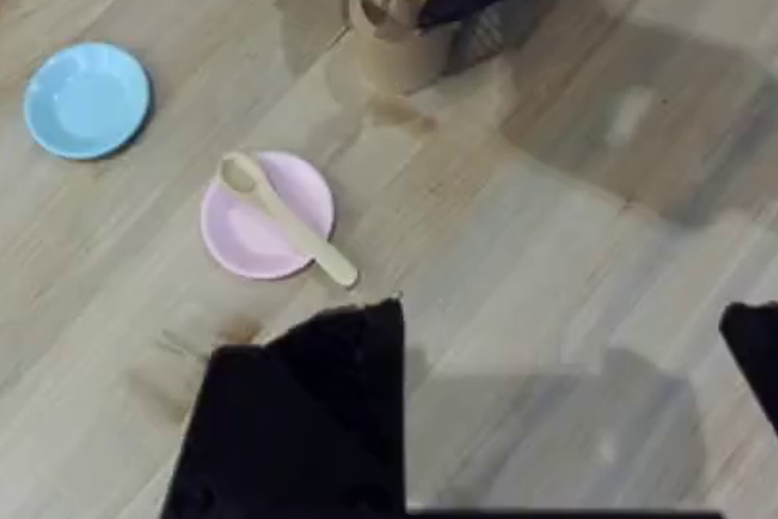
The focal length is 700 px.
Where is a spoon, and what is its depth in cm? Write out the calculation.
Pixel: (243, 175)
Endpoints: (224, 157), (352, 285)
Apparent span = √((352 − 224)² + (285 − 157)²) = 181 px
True span ≈ 11.2 cm
Depth = focal length × true span ÷ apparent span = 700 × 11.2 ÷ 181 = 43.3 cm
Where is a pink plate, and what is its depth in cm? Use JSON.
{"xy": [246, 243], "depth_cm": 42.0}
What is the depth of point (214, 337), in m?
0.411
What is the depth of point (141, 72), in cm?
44.3
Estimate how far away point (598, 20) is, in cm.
45.1
